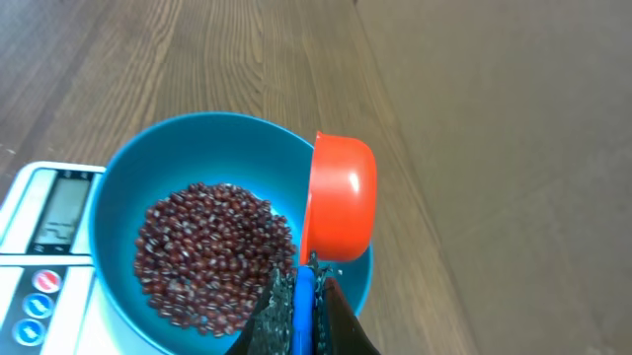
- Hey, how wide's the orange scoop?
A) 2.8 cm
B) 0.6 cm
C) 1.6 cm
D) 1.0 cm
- A
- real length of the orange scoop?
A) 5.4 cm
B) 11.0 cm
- A
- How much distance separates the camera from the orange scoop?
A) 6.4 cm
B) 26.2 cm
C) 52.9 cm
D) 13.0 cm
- D
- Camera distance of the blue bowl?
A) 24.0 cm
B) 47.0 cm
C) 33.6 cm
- A
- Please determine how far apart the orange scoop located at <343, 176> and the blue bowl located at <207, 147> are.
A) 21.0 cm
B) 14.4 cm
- B
